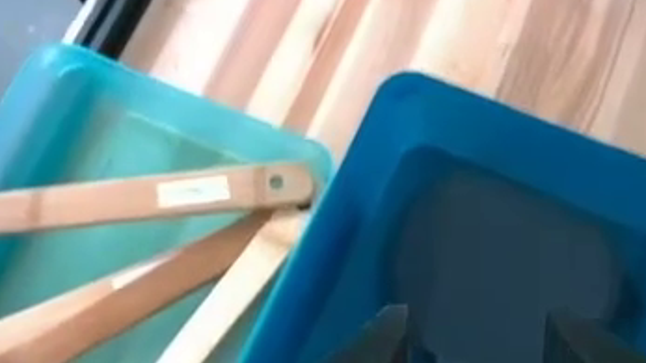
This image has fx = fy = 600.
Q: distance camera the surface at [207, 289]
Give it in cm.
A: Looks like 36.4cm.
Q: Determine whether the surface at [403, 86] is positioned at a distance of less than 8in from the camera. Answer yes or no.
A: no
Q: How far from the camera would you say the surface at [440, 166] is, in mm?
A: 363mm or so.
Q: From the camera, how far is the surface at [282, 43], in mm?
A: 415mm from the camera.
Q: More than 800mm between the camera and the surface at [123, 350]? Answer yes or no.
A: no
